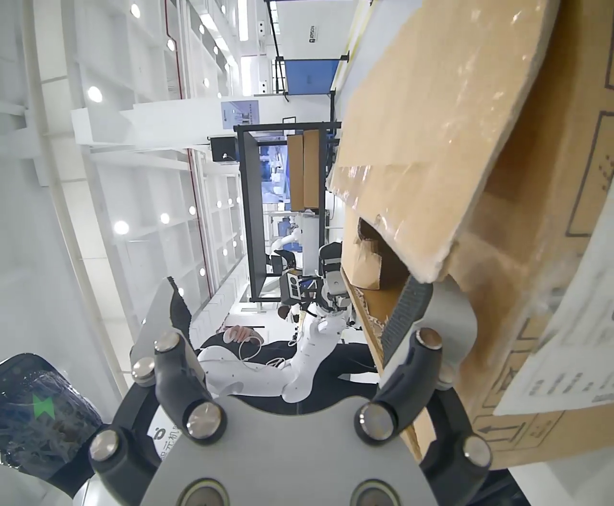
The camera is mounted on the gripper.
Distance of the spot at pixel [456, 440] from the lens?
=> 2.5 inches.
Distance of the spot at pixel [396, 282] from the lens?
=> 12.6 inches.
Distance of the spot at pixel [301, 138] from the lens?
=> 36.1 inches.
Distance of the spot at pixel [527, 309] from the lens?
=> 3.2 inches.
